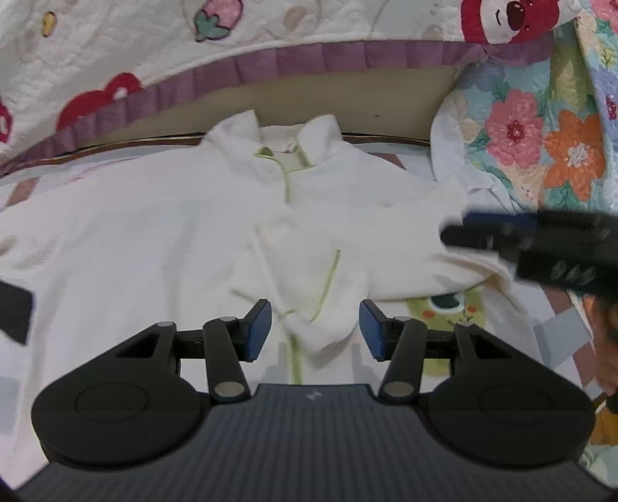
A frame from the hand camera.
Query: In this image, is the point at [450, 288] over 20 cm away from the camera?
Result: yes
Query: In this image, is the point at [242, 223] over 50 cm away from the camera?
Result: no
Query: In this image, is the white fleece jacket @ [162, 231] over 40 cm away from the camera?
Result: no
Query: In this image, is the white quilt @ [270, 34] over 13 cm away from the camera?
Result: yes
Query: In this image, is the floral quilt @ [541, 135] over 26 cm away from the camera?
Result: yes
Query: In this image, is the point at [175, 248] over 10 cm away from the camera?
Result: yes
